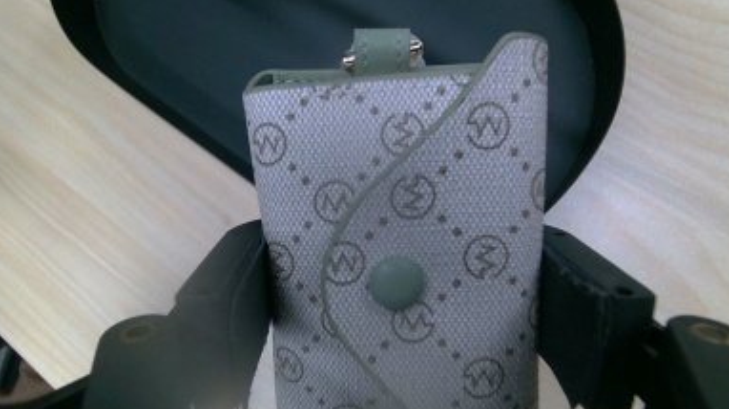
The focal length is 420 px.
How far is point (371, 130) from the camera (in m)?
0.076
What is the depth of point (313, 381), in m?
0.085
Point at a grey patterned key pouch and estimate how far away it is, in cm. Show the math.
Pixel: (397, 146)
Edge pixels: (268, 241), (541, 241)
Apparent size = 541 - 268 = 273 px
Physical size: about 5.4 cm
Depth = focal length * physical size / apparent size = 420 * 5.4 / 273 = 8.3 cm
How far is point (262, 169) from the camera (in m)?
0.082
